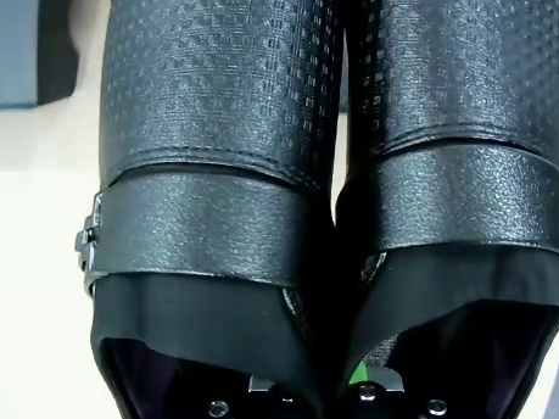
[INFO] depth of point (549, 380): 0.367m
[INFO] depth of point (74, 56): 0.355m
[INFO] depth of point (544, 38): 0.093m
